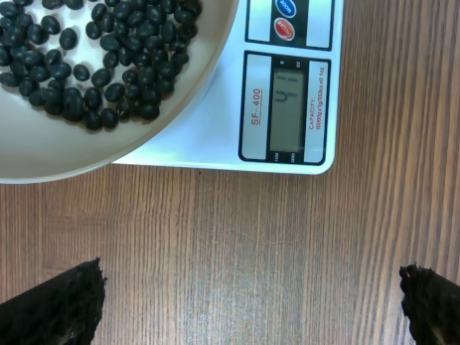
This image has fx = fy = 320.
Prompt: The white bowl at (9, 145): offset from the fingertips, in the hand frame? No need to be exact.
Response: 5 inches left / 1 inch up / 3 inches forward

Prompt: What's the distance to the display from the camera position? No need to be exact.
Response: About 8 inches

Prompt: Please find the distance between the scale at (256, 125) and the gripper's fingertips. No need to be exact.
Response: About 5 inches

